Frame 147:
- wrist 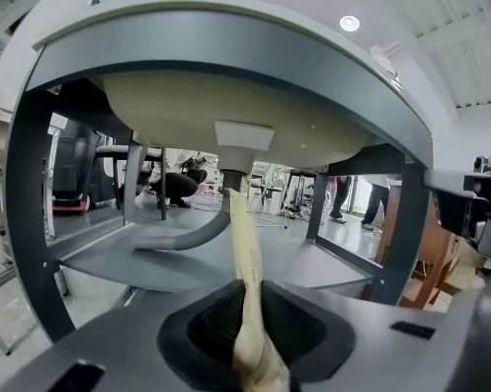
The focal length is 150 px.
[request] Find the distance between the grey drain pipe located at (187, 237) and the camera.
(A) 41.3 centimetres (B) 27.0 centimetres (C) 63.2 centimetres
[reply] B
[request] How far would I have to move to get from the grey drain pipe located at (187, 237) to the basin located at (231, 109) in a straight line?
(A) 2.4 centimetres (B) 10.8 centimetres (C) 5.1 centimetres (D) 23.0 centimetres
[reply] D
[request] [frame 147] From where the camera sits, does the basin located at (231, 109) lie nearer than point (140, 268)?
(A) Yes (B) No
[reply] A
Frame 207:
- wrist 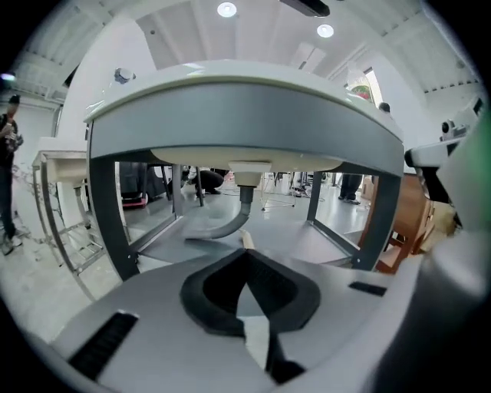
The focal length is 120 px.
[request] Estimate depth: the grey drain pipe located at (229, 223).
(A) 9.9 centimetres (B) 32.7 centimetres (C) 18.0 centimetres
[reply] B
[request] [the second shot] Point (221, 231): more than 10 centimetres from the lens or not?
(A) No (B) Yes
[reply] B
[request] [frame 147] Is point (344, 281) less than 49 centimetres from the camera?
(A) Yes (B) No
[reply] A
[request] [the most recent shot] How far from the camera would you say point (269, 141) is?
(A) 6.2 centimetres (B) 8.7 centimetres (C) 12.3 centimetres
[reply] C
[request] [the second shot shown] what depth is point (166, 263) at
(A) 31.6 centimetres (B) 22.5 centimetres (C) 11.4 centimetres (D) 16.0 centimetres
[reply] B
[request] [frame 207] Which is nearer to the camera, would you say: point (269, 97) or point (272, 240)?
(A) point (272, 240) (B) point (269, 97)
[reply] B
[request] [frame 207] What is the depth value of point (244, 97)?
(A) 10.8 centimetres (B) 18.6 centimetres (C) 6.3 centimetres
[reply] A
